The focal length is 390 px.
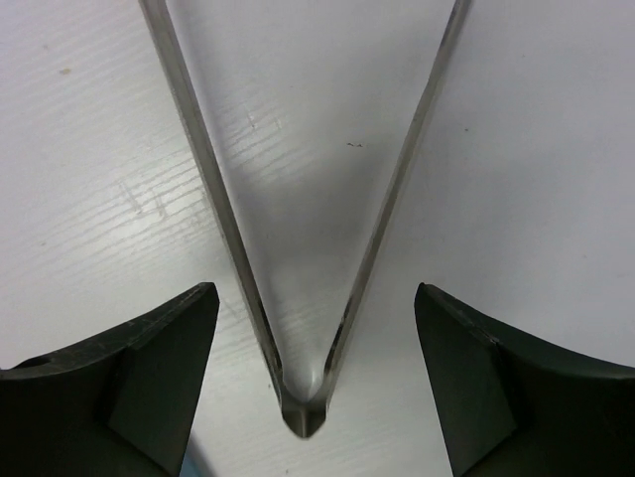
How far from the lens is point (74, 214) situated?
16.8cm

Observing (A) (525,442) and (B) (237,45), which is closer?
(A) (525,442)

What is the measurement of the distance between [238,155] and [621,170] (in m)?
0.166

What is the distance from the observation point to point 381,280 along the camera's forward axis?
0.178m

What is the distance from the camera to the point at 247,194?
16.8 cm

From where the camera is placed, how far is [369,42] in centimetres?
15.4

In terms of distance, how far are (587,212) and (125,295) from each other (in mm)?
212

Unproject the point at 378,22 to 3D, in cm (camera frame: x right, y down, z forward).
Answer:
(2.5, -8.4, 15.3)

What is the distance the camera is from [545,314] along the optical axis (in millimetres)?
184

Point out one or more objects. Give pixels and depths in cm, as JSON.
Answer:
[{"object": "white worktop", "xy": [556, 149], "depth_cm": 16.6}]

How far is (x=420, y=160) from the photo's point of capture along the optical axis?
0.544 ft

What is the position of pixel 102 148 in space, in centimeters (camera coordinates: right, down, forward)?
(-8.8, -3.7, 16.2)

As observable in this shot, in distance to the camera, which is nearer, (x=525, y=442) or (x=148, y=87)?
(x=525, y=442)

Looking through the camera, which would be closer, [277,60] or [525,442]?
[525,442]

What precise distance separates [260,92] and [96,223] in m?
0.091

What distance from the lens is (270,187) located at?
0.167m

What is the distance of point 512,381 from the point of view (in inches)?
2.90

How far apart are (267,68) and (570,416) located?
148 millimetres
